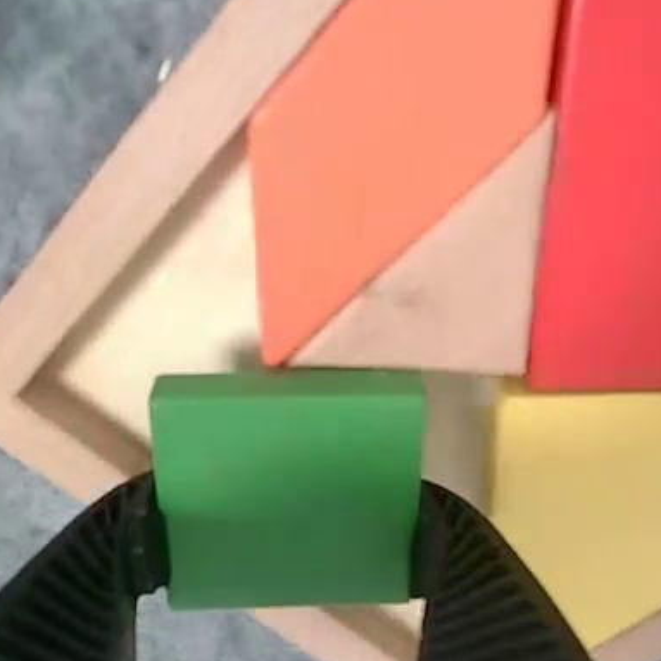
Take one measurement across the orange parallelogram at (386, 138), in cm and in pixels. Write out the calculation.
Actual size ~ 2.6 cm
Edge pixels: (301, 57), (455, 203)
Size in pixels = sqrt((455 - 301)**2 + (203 - 57)**2) = 212 px
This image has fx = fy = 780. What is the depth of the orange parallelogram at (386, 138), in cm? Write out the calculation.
Depth = focal length * actual size / size in pixels = 780 * 2.6 / 212 = 9.6 cm
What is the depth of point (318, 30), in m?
0.09
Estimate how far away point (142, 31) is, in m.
0.10
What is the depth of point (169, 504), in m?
0.11
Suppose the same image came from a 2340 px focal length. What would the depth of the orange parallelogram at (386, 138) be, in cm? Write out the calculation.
Depth = focal length * actual size / size in pixels = 2340 * 2.6 / 212 = 28.7 cm
